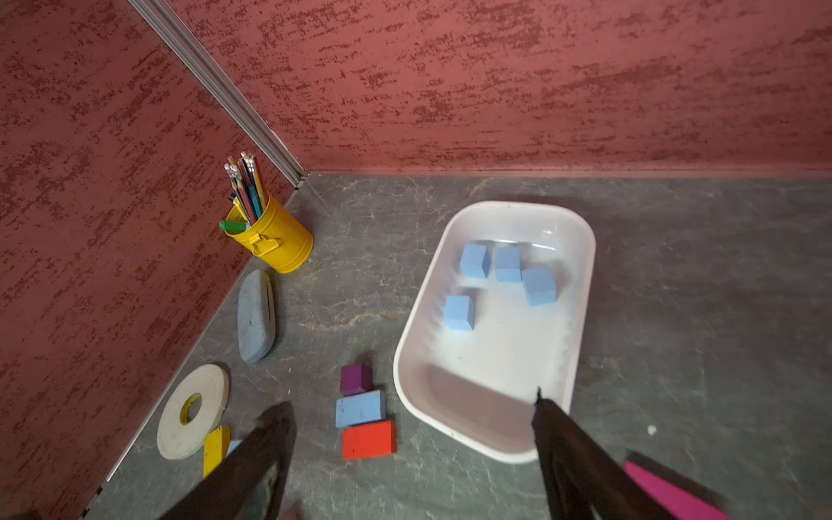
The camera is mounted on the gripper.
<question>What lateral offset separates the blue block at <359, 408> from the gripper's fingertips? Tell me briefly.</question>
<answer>For the blue block at <359, 408>: 6.2 centimetres left.</answer>
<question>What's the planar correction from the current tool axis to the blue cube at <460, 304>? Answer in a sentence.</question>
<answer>The alignment correction needed for the blue cube at <460, 304> in the gripper frame is 5.7 centimetres right and 11.5 centimetres down.</answer>
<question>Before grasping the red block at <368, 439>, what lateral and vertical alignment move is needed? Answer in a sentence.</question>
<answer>Shift it 4.9 centimetres left and 23.0 centimetres down.</answer>
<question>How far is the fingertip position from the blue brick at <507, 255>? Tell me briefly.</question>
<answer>Approximately 28.9 centimetres.</answer>
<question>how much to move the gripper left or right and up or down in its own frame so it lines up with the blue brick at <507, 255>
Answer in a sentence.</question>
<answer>Move the gripper 11.5 centimetres right and 7.1 centimetres down.</answer>
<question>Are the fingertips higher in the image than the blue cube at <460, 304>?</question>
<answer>No.</answer>
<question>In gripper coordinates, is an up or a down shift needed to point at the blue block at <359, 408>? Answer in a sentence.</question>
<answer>Move the gripper down.</answer>
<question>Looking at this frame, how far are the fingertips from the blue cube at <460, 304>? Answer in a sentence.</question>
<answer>The gap is 25.7 centimetres.</answer>
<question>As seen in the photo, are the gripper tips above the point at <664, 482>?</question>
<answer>Yes.</answer>
